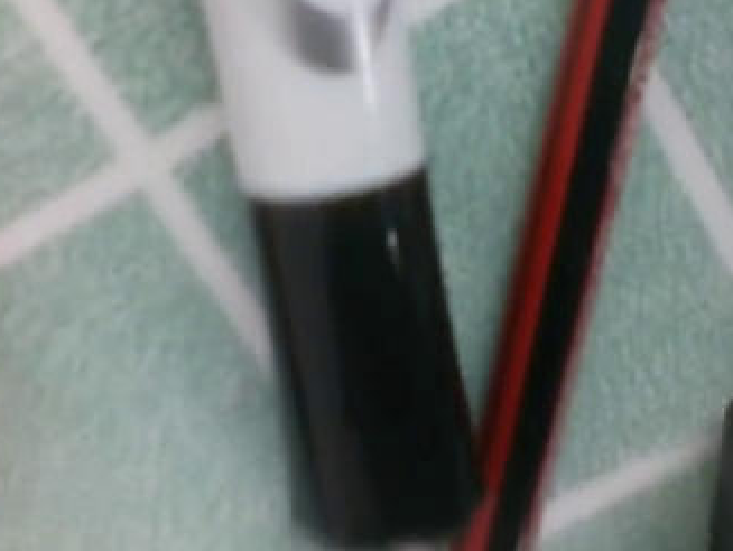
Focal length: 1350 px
Depth of the red-black pencil near (579,234) from the viewer? -> 4.2 inches.
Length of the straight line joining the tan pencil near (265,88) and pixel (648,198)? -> I don't see the tan pencil anywhere in the frame.
